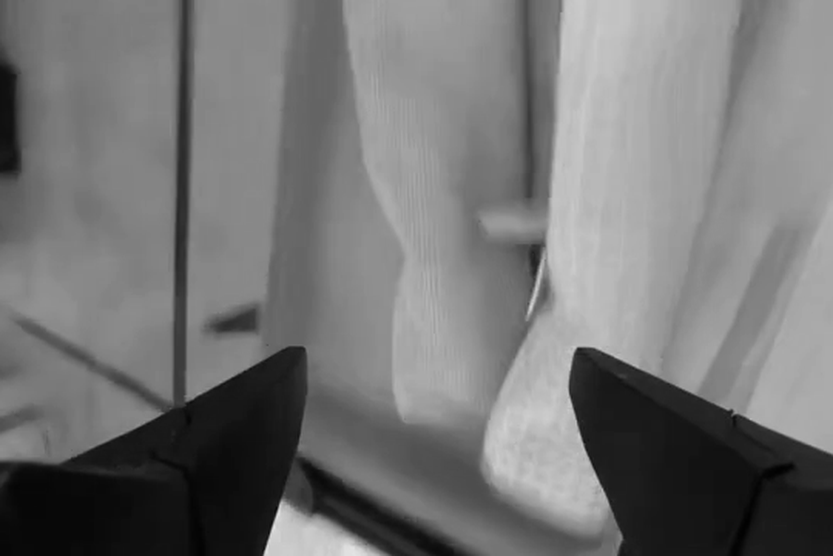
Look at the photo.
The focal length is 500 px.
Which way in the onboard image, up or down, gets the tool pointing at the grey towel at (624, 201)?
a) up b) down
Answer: a
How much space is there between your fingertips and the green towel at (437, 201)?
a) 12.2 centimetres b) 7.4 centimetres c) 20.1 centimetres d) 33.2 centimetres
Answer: a
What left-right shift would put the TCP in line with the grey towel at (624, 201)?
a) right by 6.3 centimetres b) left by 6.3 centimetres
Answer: a
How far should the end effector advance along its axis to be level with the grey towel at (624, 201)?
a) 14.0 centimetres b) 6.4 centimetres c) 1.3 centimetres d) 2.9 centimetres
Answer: b
